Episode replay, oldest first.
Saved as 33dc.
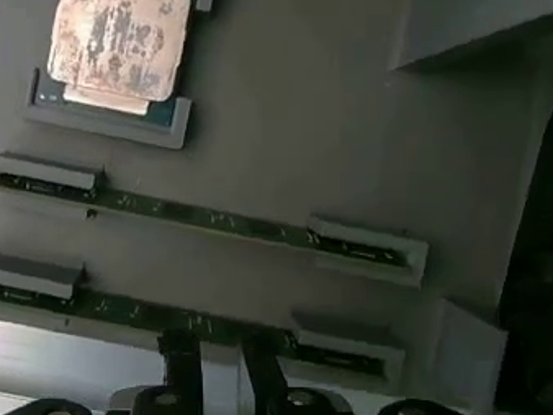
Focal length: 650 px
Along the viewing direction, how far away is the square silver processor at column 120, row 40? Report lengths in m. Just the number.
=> 0.203
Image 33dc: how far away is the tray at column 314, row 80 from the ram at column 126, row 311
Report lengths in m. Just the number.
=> 0.103
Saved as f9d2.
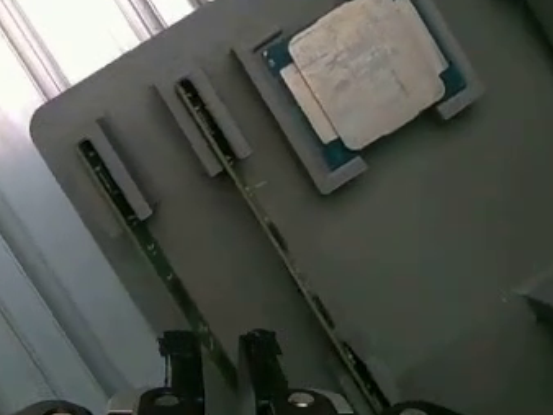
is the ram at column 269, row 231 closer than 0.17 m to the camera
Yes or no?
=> no
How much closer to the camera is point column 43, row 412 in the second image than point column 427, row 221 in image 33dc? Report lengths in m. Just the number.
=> 0.139
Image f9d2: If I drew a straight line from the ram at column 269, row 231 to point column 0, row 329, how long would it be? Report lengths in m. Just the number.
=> 0.100
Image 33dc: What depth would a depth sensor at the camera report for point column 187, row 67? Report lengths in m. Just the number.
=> 0.221
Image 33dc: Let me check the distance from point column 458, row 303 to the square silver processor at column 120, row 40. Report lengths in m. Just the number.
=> 0.149
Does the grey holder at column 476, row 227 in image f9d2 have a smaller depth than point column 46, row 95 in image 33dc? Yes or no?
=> no
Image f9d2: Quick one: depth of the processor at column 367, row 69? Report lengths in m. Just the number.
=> 0.210
